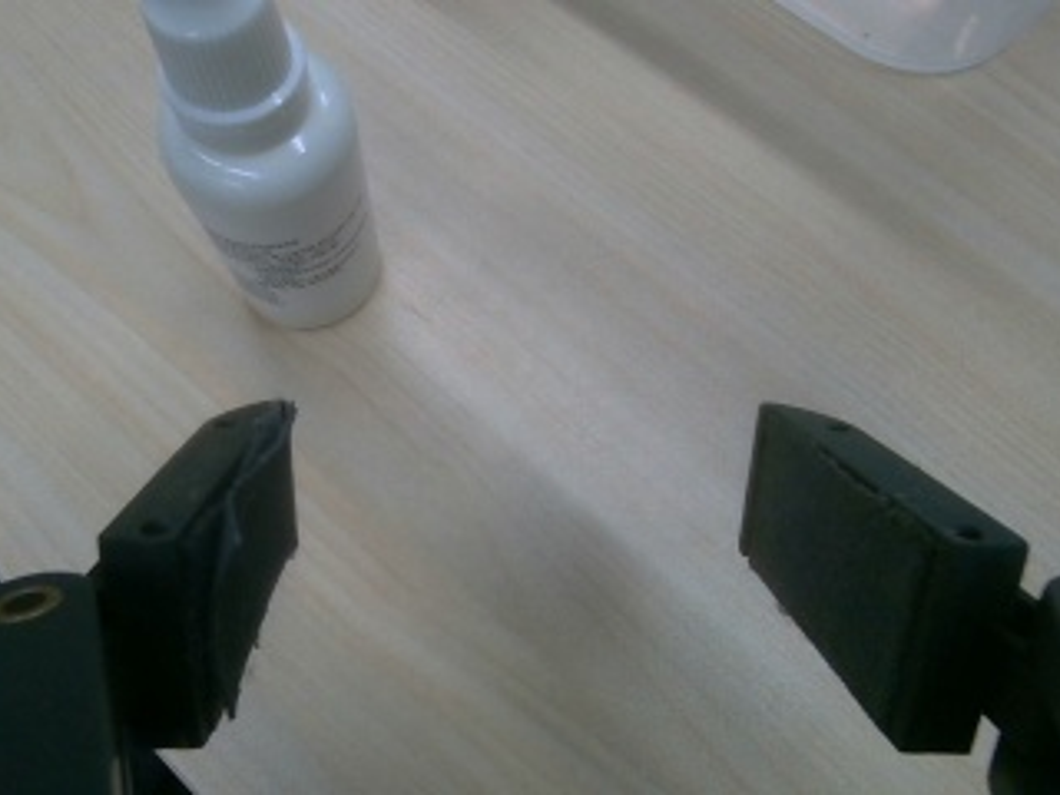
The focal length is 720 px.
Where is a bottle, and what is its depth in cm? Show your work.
Location: (269, 173)
Edges: (169, 174), (359, 143)
Apparent size = √((359 − 169)² + (174 − 143)²) = 193 px
Real size ≈ 2.8 cm
Distance = focal length × real size / apparent size = 720 × 2.8 / 193 = 10.4 cm
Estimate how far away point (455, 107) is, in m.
0.17
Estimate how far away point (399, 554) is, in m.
0.14
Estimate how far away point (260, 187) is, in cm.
10.4
